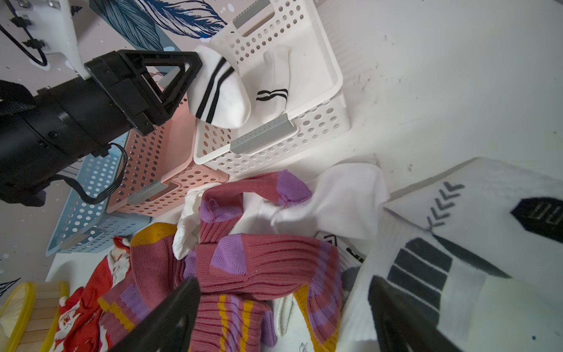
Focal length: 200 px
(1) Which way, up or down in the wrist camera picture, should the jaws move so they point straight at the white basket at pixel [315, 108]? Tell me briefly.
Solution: Up in the wrist-cam view.
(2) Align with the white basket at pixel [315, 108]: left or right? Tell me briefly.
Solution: Right, that's it.
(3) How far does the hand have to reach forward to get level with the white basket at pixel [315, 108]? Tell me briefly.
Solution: I'd say 151 millimeters.
